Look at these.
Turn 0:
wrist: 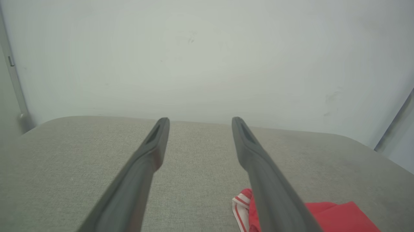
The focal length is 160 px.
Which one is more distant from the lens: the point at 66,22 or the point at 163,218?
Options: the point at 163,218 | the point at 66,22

the point at 66,22

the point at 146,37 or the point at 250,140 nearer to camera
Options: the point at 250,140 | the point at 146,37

the point at 250,140

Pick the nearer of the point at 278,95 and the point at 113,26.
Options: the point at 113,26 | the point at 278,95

the point at 113,26

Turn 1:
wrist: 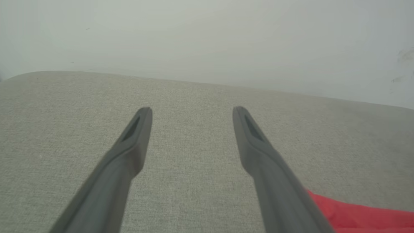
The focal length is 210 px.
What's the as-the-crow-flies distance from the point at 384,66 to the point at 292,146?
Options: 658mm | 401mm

658mm

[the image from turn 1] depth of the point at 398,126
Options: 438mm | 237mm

438mm

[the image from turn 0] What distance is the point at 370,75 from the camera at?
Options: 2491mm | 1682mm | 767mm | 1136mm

767mm

